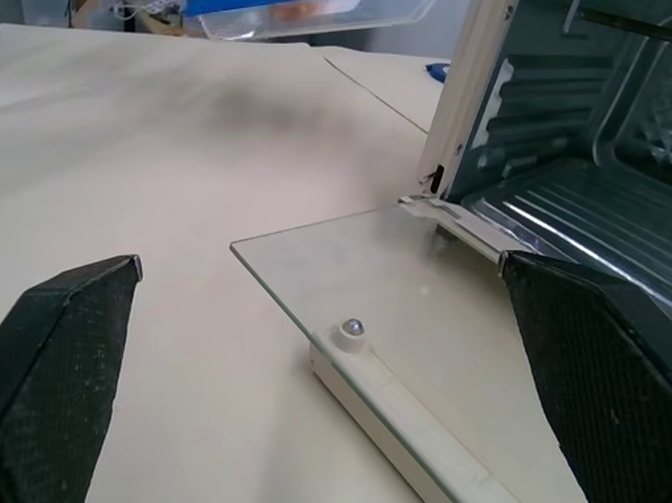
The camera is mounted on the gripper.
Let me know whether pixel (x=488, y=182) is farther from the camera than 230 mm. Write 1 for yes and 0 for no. 1
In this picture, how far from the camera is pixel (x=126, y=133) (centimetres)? Somewhere near 40.6 cm.
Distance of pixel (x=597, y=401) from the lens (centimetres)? Approximately 7.4 cm.
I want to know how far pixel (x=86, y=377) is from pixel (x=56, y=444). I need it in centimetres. Just about 1.2 cm.
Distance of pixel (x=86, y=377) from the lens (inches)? Around 2.9 in.
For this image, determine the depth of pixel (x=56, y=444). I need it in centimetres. 6.4 cm from the camera.
